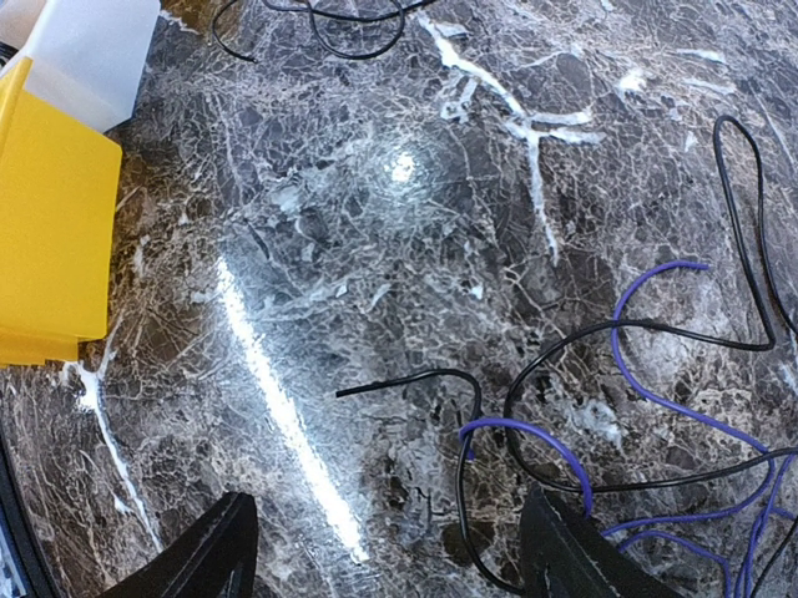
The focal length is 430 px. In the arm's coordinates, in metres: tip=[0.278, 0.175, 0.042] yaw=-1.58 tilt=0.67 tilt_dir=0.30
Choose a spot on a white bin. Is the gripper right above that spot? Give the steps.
White bin: pixel (87, 46)
Going straight down, the gripper lands at: (414, 485)
Offset right in the picture: about -0.154 m
Offset up in the picture: about 0.189 m
Picture right, in the arm's axes = (cos(yaw), sin(yaw)) = (cos(-1.58), sin(-1.58)) = (-0.009, -1.000)
Picture up, in the arm's axes = (-sin(yaw), cos(yaw)) = (1.000, -0.009)
Move = offset right * picture right + offset up * picture up = -0.154 * (-0.009, -1.000) + 0.189 * (1.000, -0.009) = (0.190, 0.152) m
Target = tip + move = (0.278, 0.175) + (0.190, 0.152) = (0.468, 0.327) m
Distance to move = sqrt(0.190^2 + 0.152^2) = 0.243 m
Lined up (within 0.02 m)? 0.243 >= 0.02, so no
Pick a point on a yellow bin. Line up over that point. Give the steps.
Yellow bin: pixel (59, 167)
Going straight down, the gripper lands at: (414, 485)
Offset right in the picture: about -0.147 m
Offset up in the picture: about 0.119 m
Picture right, in the arm's axes = (cos(yaw), sin(yaw)) = (cos(-1.58), sin(-1.58)) = (-0.009, -1.000)
Picture up, in the arm's axes = (-sin(yaw), cos(yaw)) = (1.000, -0.009)
Move = offset right * picture right + offset up * picture up = -0.147 * (-0.009, -1.000) + 0.119 * (1.000, -0.009) = (0.120, 0.146) m
Target = tip + move = (0.278, 0.175) + (0.120, 0.146) = (0.398, 0.321) m
Distance to move = sqrt(0.120^2 + 0.146^2) = 0.189 m
Lined up before moving (within 0.02 m)? 0.189 >= 0.02, so no
